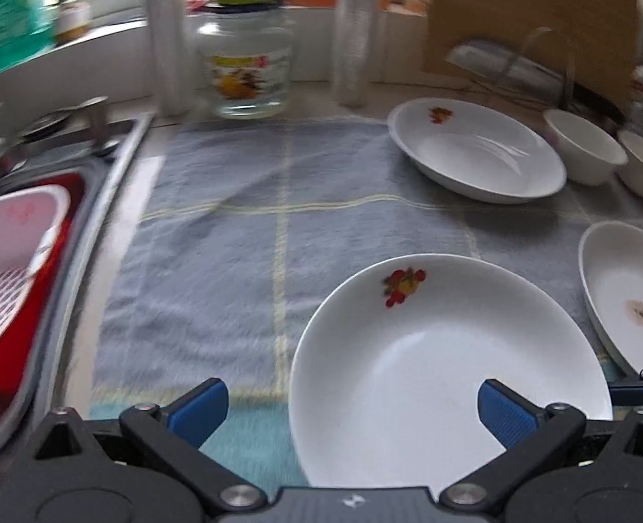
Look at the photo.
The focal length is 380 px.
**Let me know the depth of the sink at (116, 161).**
I'd say 348 mm.

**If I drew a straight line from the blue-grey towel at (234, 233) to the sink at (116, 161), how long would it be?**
I'd say 182 mm.

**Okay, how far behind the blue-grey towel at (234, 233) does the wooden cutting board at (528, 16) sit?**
The wooden cutting board at (528, 16) is farther by 86 mm.

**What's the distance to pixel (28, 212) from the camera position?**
Depth: 328 mm.

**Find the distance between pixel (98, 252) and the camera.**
Roughly 271 mm from the viewpoint.

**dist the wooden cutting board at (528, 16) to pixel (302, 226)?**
Straight line: 406 mm.

